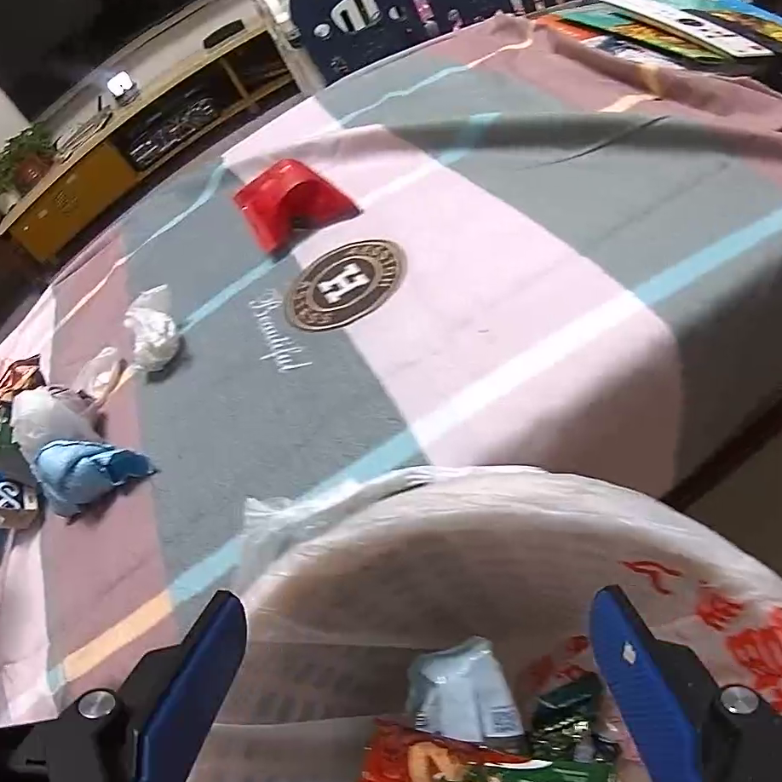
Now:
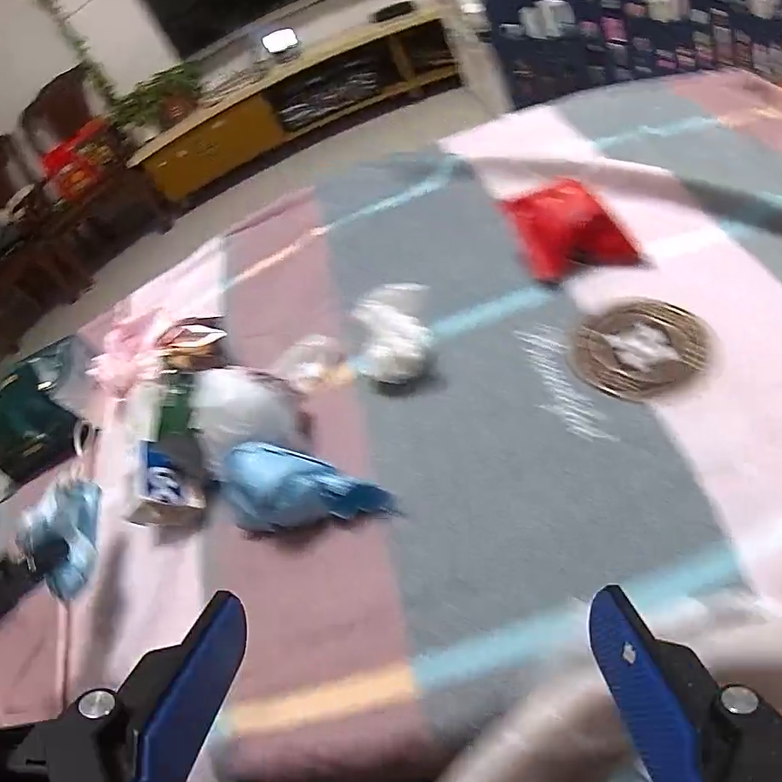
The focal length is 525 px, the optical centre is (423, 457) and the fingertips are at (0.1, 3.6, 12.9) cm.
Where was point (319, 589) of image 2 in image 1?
[110, 548]
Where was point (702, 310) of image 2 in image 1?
[401, 236]
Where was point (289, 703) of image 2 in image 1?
[96, 643]
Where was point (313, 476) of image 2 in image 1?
[92, 457]
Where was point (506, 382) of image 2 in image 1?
[236, 346]
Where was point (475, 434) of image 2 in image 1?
[212, 397]
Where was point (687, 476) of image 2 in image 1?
[373, 381]
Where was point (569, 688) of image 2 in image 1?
[264, 577]
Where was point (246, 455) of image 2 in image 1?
[45, 452]
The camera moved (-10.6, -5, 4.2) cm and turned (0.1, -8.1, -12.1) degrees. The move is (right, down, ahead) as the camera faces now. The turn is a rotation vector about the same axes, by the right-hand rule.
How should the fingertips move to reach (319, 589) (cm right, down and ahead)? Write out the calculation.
Same point in image 1: (110, 548)
Lens distortion: too large to triangulate
Depth by eye: about 26.4 cm
Right of the camera: about -5.4 cm
Down from the camera: about 6.9 cm
Offset = (right, down, depth) - fingertips = (-5.4, 6.9, 26.4) - (0.1, 3.6, 12.9) = (-5.5, 3.3, 13.5) cm
Between the fingers? no
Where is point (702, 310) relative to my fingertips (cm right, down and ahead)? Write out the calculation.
Same point in image 1: (401, 236)
Lens distortion: too large to triangulate
Depth by eye: about 27.6 cm
Right of the camera: about 16.9 cm
Down from the camera: about -8.9 cm
Offset = (right, down, depth) - fingertips = (16.9, -8.9, 27.6) - (0.1, 3.6, 12.9) = (16.8, -12.5, 14.7) cm
Between the fingers? no
